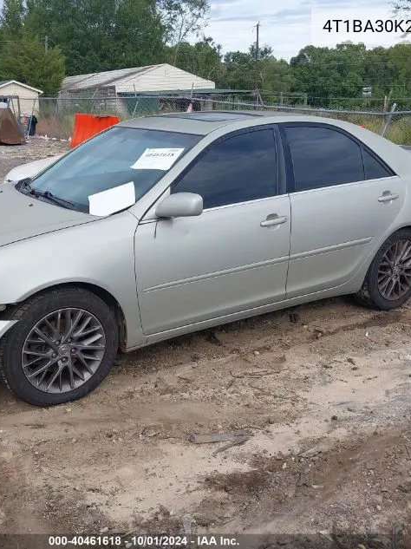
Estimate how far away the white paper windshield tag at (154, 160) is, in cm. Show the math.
Edge pixels: (131, 168), (184, 149)
True size ≈ 37.4 cm
Size in the image = √((184 − 131)² + (168 − 149)²) = 56 px
Focal length ≈ 610 px
Depth = focal length × true size / size in the image = 610 × 37.4 / 56 = 407.4 cm
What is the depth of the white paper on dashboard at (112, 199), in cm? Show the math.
Edge pixels: (88, 209), (135, 193)
True size ≈ 30.8 cm
Size in the image = √((135 − 88)² + (209 − 193)²) = 50 px
Depth = focal length × true size / size in the image = 610 × 30.8 / 50 = 375.8 cm
